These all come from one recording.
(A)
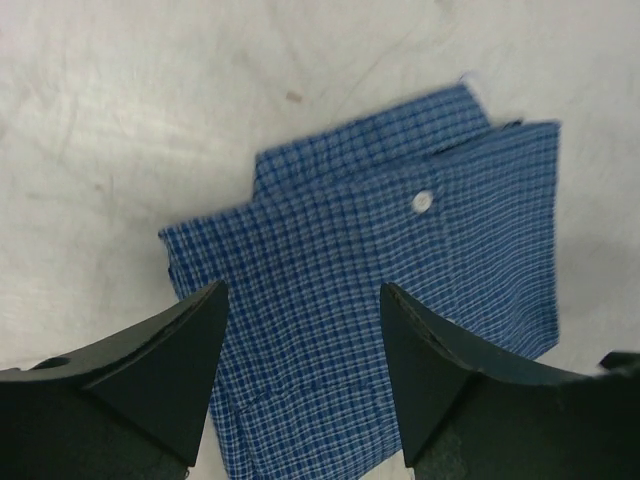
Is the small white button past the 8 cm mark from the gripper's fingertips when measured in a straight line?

yes

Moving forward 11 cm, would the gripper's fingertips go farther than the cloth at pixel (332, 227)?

yes

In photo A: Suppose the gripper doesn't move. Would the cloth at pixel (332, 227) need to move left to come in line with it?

yes

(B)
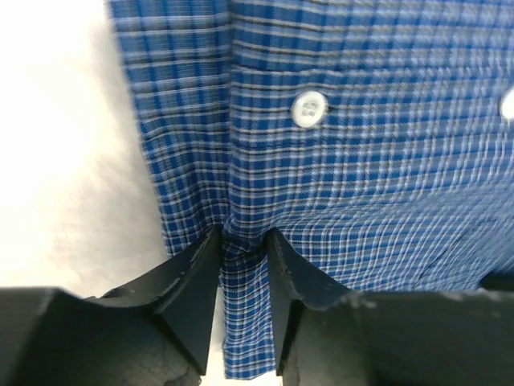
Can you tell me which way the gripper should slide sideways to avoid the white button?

left

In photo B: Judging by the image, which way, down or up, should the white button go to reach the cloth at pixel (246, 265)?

down

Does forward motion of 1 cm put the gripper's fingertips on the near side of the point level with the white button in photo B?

yes

